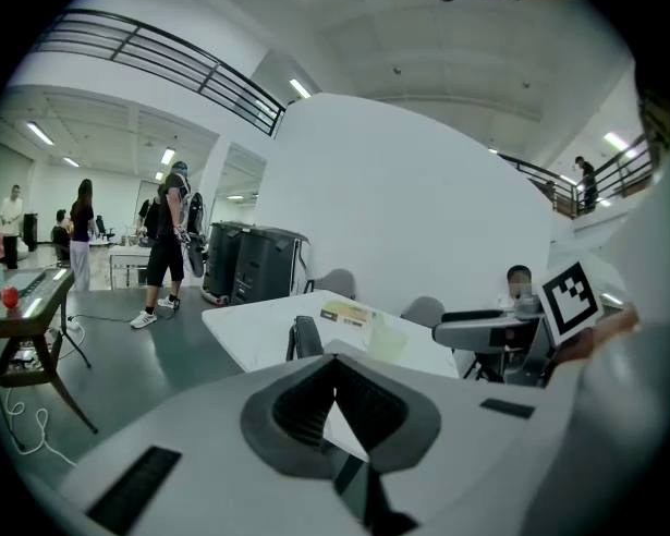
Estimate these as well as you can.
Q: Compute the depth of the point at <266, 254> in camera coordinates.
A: 54.1 in or so.
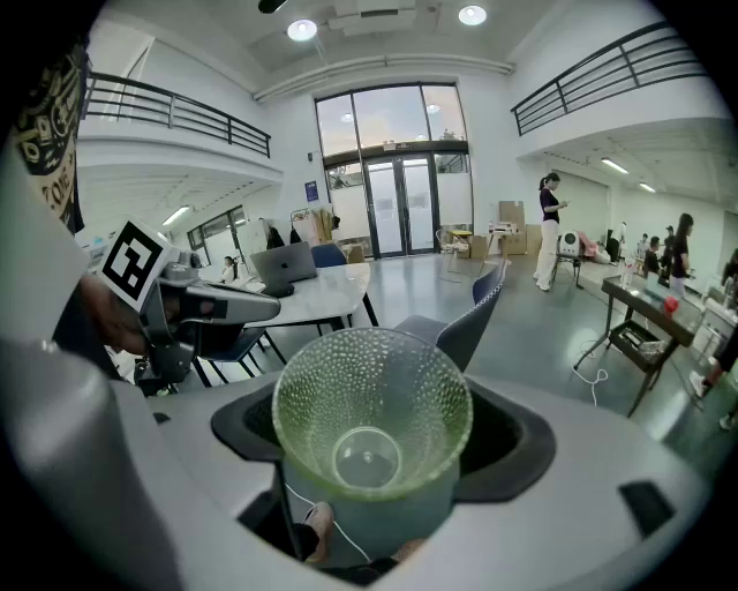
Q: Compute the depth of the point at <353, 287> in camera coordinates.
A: 29.2 in or so.
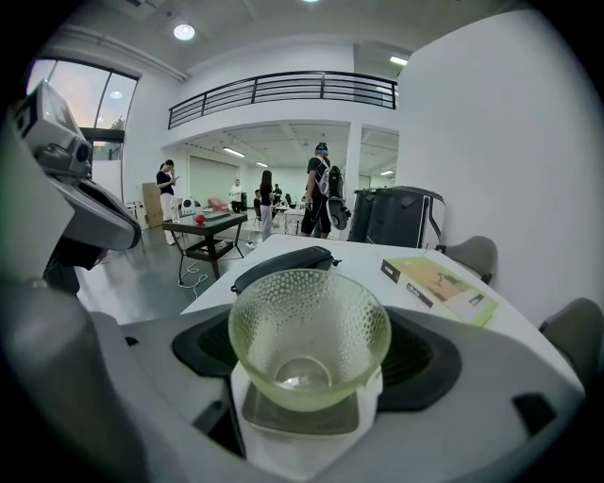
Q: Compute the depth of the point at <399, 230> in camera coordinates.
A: 43.8 in or so.
